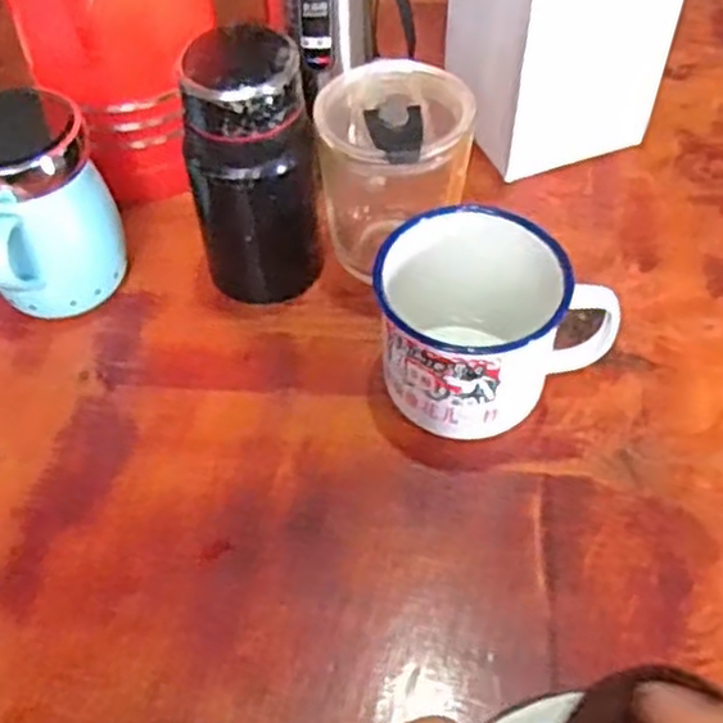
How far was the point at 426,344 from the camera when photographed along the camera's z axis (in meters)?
0.438

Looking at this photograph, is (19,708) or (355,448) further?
(355,448)

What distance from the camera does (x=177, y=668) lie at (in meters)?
0.427

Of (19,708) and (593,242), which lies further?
(593,242)

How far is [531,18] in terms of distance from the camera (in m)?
0.511

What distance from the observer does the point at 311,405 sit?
1.665 feet

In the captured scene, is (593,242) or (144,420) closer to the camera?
(144,420)

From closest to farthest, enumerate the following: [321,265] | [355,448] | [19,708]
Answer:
[19,708] < [355,448] < [321,265]

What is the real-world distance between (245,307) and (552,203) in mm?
215

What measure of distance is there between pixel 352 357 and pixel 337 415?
40 millimetres

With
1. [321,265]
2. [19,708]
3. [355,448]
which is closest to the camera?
[19,708]

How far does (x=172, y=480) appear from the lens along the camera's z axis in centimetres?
48.1

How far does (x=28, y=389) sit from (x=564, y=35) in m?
0.381

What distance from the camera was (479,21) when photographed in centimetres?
57.0

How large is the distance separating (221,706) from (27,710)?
0.301 ft

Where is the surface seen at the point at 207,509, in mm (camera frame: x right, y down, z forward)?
(-81, 77, 471)

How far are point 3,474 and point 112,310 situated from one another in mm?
122

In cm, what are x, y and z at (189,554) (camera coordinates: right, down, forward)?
(-8.8, 9.8, 45.8)

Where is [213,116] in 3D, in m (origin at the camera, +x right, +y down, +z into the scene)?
(-0.076, -0.126, 0.452)

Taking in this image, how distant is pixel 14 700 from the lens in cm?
42.4

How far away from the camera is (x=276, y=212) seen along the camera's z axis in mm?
519

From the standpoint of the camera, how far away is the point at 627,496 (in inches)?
18.55

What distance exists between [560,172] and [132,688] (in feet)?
1.373
